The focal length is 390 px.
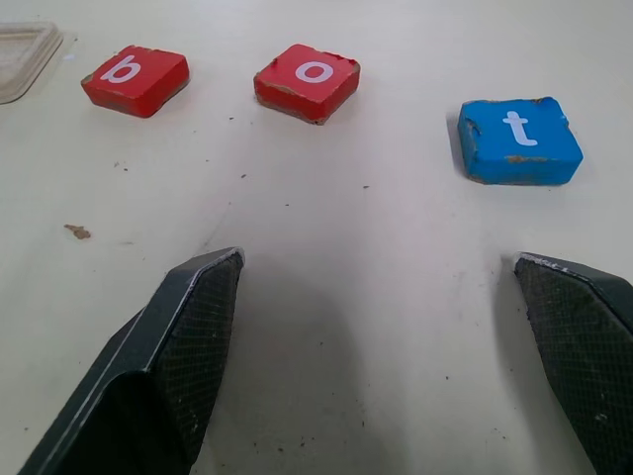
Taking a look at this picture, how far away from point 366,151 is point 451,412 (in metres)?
0.086

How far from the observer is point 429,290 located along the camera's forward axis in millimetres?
103

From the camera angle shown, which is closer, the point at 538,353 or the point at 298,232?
the point at 538,353

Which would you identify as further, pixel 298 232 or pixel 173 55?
pixel 173 55

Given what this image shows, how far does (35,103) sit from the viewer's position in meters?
0.165

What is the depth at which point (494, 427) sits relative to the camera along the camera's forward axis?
0.275 ft

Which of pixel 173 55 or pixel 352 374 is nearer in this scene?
pixel 352 374

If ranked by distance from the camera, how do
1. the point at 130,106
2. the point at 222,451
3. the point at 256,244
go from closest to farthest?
the point at 222,451 → the point at 256,244 → the point at 130,106

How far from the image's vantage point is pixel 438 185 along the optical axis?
12.5 centimetres

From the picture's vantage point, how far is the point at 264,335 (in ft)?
0.321

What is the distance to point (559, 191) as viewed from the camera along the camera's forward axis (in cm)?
12.1

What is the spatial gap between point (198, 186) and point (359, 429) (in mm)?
88

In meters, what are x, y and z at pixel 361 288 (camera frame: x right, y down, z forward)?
(0.013, 0.014, 0.105)

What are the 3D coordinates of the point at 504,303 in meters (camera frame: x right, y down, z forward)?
(0.050, 0.017, 0.100)

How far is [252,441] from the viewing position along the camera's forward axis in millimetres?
84

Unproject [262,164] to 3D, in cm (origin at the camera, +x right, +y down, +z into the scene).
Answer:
(-1.7, -2.5, 13.5)

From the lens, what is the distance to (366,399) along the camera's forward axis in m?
0.088

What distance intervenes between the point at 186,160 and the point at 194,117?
0.025 metres

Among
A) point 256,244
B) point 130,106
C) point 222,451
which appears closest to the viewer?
point 222,451

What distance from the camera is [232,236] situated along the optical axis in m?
0.117

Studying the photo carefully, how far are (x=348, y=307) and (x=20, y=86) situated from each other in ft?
0.578

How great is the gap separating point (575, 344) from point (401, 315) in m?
0.038
